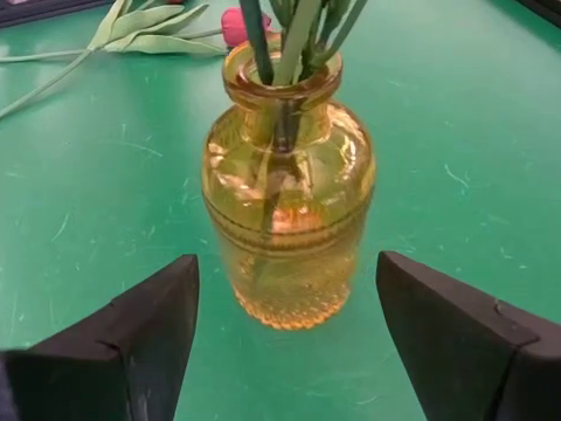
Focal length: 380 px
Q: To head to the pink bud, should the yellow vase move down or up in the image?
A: Up.
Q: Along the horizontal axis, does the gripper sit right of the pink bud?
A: Yes.
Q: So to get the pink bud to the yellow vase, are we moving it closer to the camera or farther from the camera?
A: Closer.
